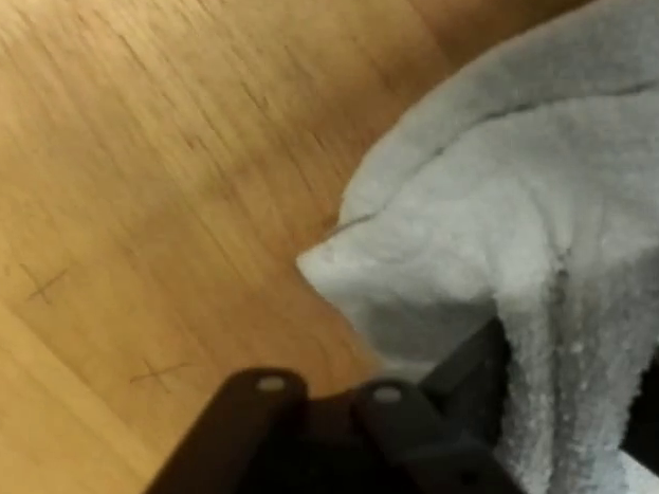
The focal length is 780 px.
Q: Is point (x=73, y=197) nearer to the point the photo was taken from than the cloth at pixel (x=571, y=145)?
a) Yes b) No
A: b
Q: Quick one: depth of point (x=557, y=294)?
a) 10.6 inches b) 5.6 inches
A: b
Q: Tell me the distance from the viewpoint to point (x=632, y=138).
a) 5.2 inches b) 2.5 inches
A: a
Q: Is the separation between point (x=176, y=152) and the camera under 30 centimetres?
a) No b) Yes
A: b
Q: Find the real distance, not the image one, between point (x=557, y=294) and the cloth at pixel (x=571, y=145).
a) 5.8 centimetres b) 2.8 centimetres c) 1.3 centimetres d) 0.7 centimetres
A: b
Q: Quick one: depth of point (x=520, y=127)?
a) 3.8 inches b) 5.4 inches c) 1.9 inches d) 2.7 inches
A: b
